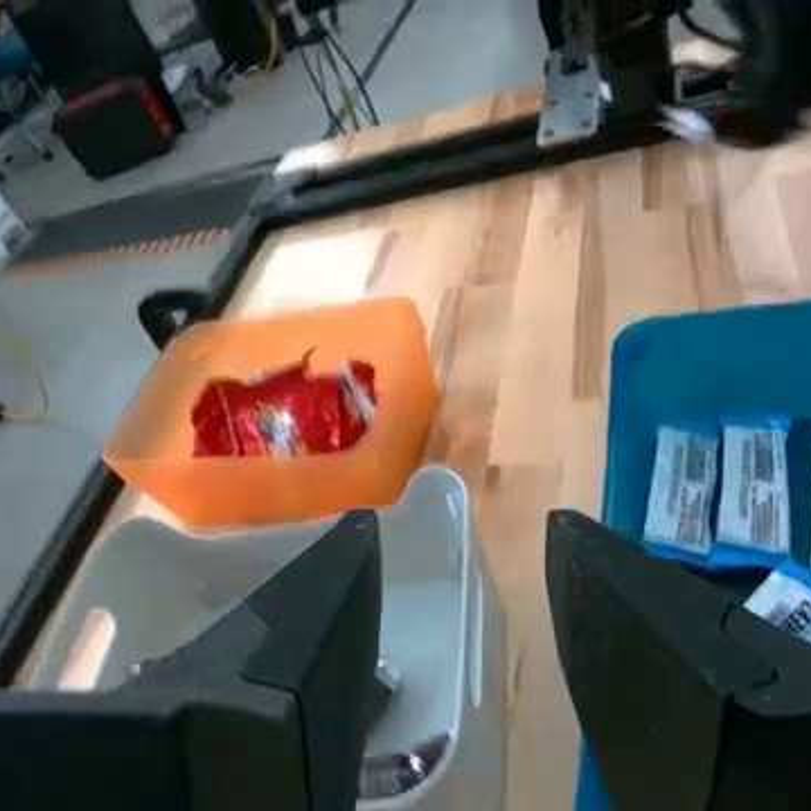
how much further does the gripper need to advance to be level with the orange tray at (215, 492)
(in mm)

Roughly 277 mm.

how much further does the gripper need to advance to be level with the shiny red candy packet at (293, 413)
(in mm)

Roughly 302 mm.

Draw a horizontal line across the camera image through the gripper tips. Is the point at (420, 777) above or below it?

The point at (420, 777) appears below the gripper tips in the camera image.

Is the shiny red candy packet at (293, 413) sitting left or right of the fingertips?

Confirmed: left.

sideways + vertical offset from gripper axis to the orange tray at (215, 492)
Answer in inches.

It's 4.5 in left and 5.1 in down.

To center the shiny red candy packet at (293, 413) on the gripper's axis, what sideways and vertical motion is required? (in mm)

Shift 72 mm left and 90 mm down.

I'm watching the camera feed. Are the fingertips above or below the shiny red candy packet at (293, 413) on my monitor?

The fingertips appear below the shiny red candy packet at (293, 413) in the picture.

